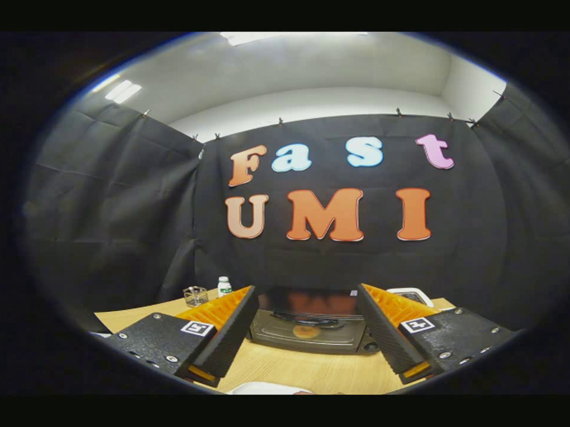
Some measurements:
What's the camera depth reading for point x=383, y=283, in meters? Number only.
0.795
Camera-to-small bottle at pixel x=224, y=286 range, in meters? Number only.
0.705
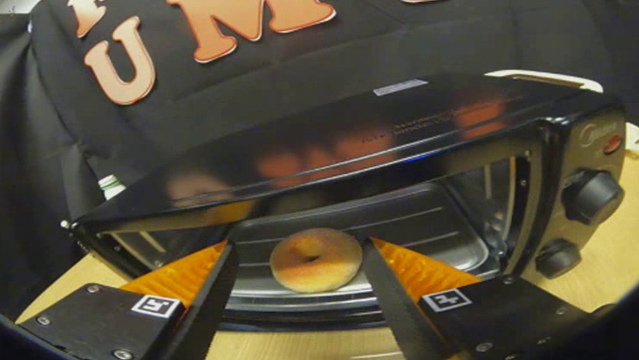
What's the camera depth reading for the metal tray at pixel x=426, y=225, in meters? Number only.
0.227
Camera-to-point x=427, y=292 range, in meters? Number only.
0.094
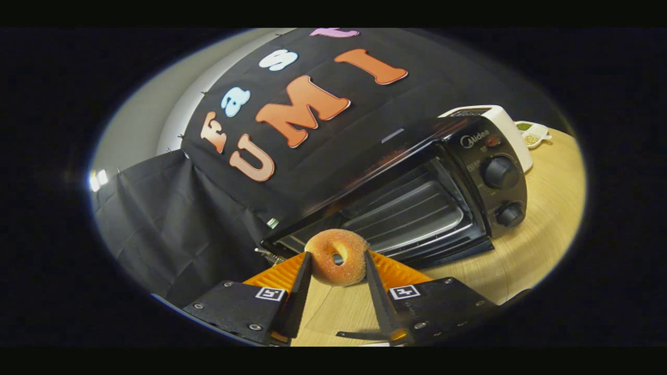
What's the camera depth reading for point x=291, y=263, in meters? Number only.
0.114
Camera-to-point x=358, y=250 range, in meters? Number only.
0.133
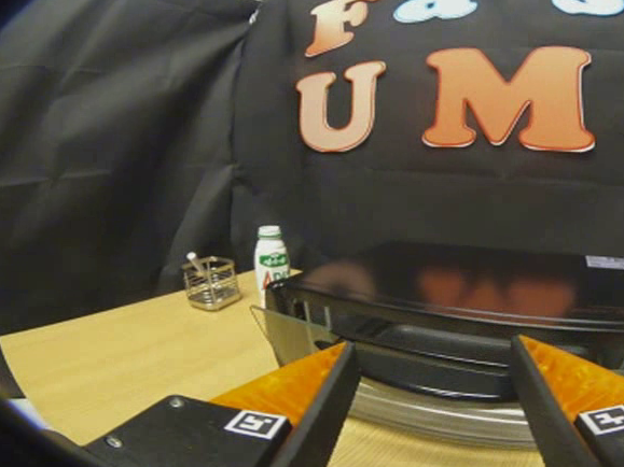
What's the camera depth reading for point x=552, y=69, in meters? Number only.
0.559
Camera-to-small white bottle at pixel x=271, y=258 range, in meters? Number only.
0.650
